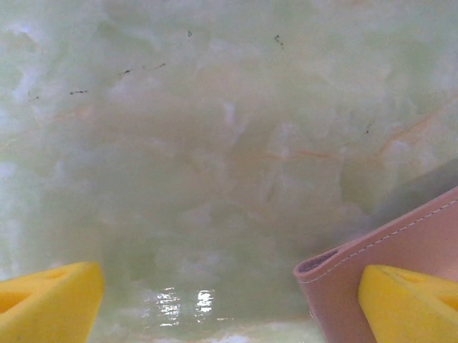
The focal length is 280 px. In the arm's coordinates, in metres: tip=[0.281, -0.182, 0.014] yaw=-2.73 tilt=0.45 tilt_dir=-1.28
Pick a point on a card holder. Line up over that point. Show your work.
Card holder: at (401, 250)
Where the gripper would land: (231, 255)
Error right in the picture ~ 0.056 m
Error up in the picture ~ 0.004 m
Picture right, in the arm's axes = (cos(yaw), sin(yaw)) = (cos(-2.73), sin(-2.73)) = (-0.916, -0.400)
Picture up, in the arm's axes = (-sin(yaw), cos(yaw)) = (0.400, -0.916)
Move = error right * picture right + error up * picture up = 0.056 * (-0.916, -0.400) + 0.004 * (0.400, -0.916) = (-0.050, -0.026) m
Target = tip + move = (0.281, -0.182) + (-0.050, -0.026) = (0.231, -0.208) m
Distance to move = sqrt((-0.050)**2 + (-0.026)**2) = 0.056 m
Lined up already (within 0.02 m)? 0.056 >= 0.02, so no
